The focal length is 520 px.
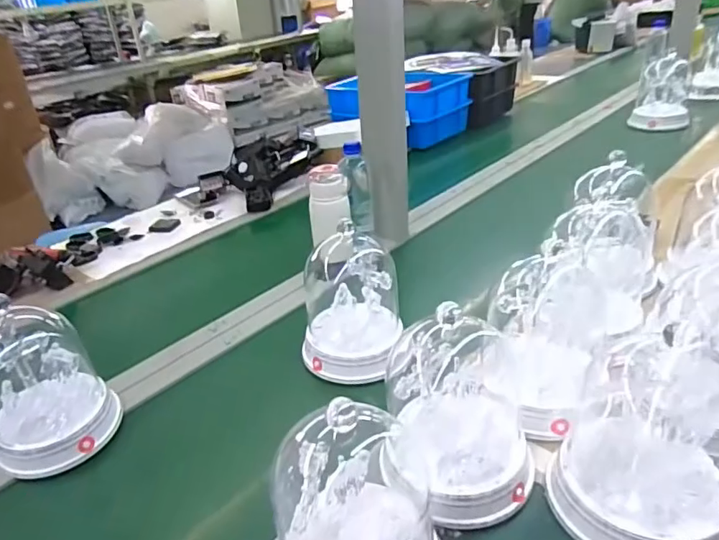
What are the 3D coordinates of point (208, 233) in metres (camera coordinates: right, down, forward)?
(-0.353, -0.084, 1.194)

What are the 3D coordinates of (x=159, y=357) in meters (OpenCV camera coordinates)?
(-0.316, 0.138, 0.793)

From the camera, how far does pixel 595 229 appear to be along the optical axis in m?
0.719

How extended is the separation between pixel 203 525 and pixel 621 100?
1.661 meters

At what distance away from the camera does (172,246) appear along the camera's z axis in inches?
45.02

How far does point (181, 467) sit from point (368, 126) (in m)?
0.651

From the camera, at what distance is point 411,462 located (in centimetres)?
51.7

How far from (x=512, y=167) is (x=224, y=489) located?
1080 millimetres

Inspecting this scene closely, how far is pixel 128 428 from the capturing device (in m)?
0.672

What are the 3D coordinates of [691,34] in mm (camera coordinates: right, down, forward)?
(1263, -897, 2172)

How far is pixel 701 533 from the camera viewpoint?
453 millimetres

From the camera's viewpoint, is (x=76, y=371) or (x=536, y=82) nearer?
(x=76, y=371)

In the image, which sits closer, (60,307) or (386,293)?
(386,293)

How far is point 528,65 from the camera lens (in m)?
2.086

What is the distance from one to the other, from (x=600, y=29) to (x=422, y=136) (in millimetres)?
1529

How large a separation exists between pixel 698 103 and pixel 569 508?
1716 mm

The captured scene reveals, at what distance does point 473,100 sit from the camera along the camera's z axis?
5.455ft

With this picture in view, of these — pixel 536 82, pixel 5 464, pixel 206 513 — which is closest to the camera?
pixel 5 464

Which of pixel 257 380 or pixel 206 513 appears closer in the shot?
pixel 206 513

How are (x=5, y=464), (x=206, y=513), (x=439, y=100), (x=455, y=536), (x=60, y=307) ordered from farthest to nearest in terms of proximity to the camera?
(x=439, y=100) → (x=60, y=307) → (x=206, y=513) → (x=5, y=464) → (x=455, y=536)

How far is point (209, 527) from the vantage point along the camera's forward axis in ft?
2.414

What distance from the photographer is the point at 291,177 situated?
4.421 ft

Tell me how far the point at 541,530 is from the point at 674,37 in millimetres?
2288
